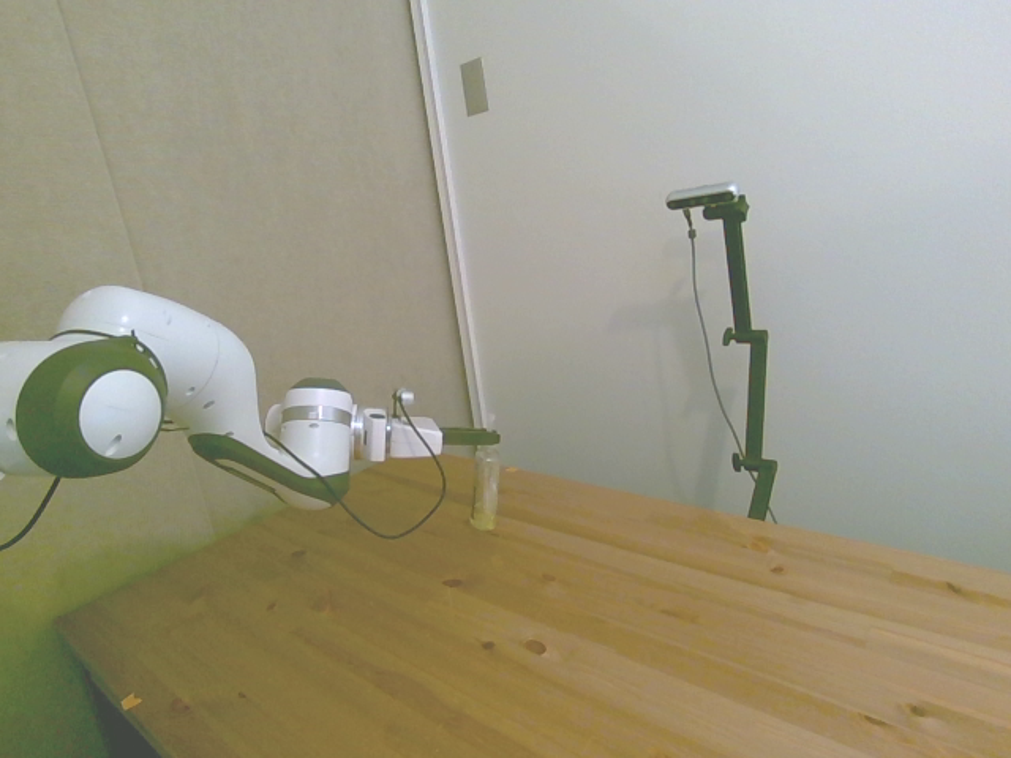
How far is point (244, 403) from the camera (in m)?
0.69
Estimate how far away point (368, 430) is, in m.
0.92
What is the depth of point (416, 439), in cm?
89.2
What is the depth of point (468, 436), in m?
0.98
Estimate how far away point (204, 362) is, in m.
0.63
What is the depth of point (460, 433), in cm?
97.9
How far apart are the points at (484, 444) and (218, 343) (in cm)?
46.0
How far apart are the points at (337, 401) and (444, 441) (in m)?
0.19
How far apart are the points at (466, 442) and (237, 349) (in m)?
0.41
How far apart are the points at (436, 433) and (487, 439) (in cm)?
12.1
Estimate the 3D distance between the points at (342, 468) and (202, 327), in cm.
27.4
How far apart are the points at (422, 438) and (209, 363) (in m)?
0.33
